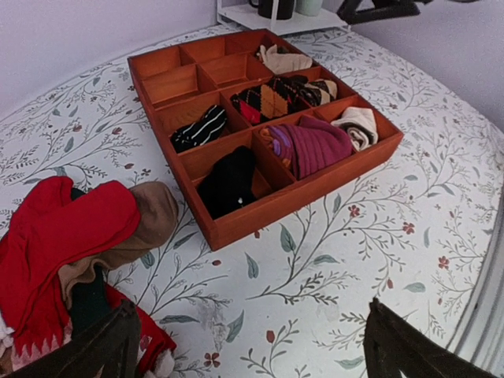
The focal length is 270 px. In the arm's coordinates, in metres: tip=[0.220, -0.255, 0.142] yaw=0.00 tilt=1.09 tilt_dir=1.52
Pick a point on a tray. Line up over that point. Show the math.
Tray: pixel (299, 198)
Where the gripper would land: (236, 341)
Error right in the image ≈ 0.058 m
Error up in the image ≈ 0.132 m
Image right, in the arm's axes = (cos(yaw), sin(yaw)) = (cos(0.00), sin(0.00)) = (1.000, 0.000)
Image up, in the arm's axes = (-sin(yaw), cos(yaw)) = (0.000, 1.000)
Move = error right * image right + error up * image up = 0.058 * (1.000, 0.000) + 0.132 * (0.000, 1.000) = (0.058, 0.132) m
Goal = tip + move = (0.220, -0.255) + (0.058, 0.132) = (0.278, -0.123) m
Length of the move = sqrt(0.058^2 + 0.132^2) = 0.144 m
Lined up before moving (within 0.02 m)? 0.144 >= 0.02, so no
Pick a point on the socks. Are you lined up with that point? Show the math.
Socks: pixel (283, 59)
Where the gripper would land: (236, 341)
Error right in the image ≈ 0.057 m
Error up in the image ≈ 0.363 m
Image right, in the arm's axes = (cos(yaw), sin(yaw)) = (cos(0.00), sin(0.00)) = (1.000, 0.000)
Image up, in the arm's axes = (-sin(yaw), cos(yaw)) = (0.000, 1.000)
Move = error right * image right + error up * image up = 0.057 * (1.000, 0.000) + 0.363 * (0.000, 1.000) = (0.057, 0.363) m
Goal = tip + move = (0.220, -0.255) + (0.057, 0.363) = (0.277, 0.108) m
Length of the move = sqrt(0.057^2 + 0.363^2) = 0.367 m
Lined up (within 0.02 m)? 0.367 >= 0.02, so no
